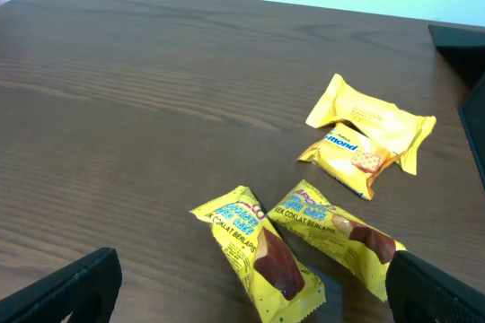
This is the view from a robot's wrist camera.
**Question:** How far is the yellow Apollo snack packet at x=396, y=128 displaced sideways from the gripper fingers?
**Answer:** Right 5.5 in

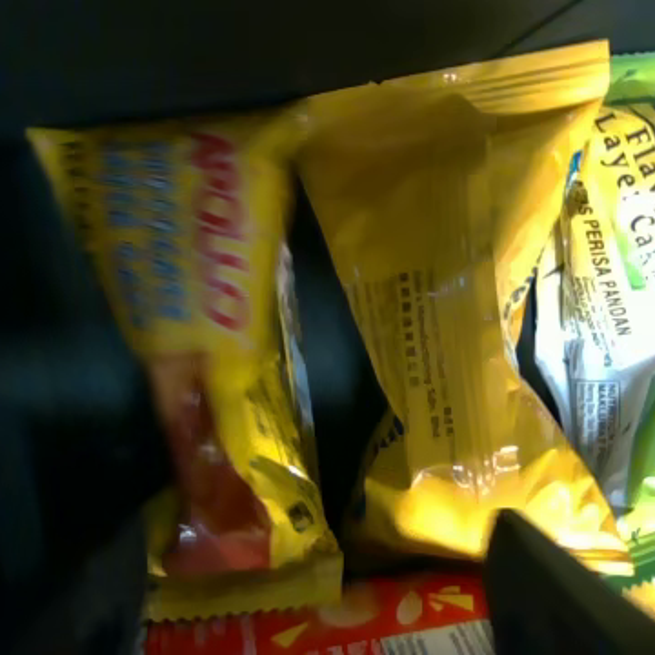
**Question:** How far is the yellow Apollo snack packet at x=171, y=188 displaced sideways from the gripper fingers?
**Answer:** Left 1.0 in

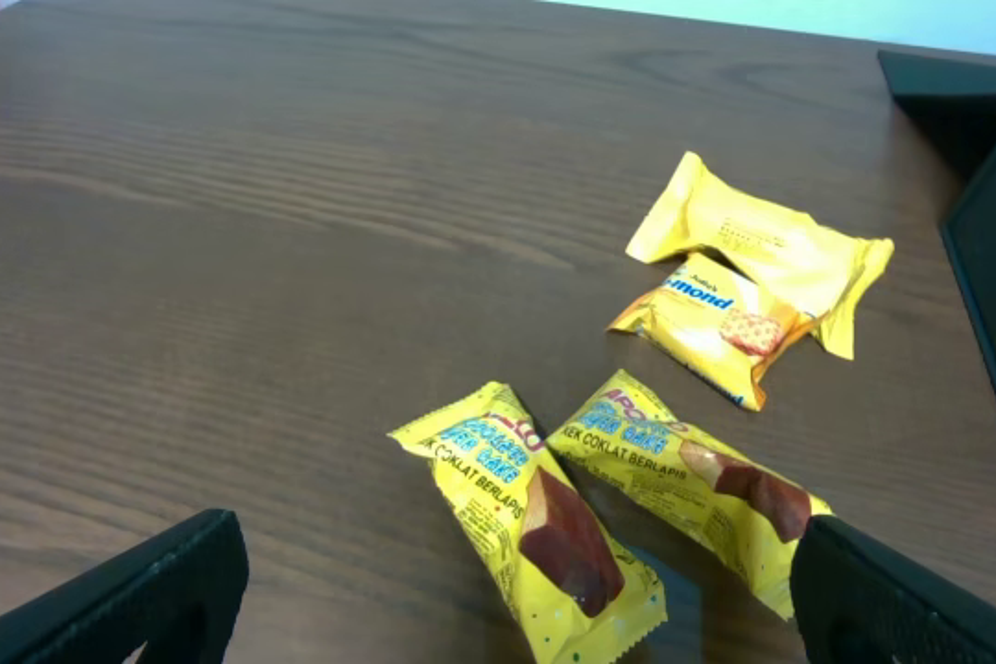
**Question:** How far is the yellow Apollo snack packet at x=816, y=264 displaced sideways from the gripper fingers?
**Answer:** Right 5.5 in

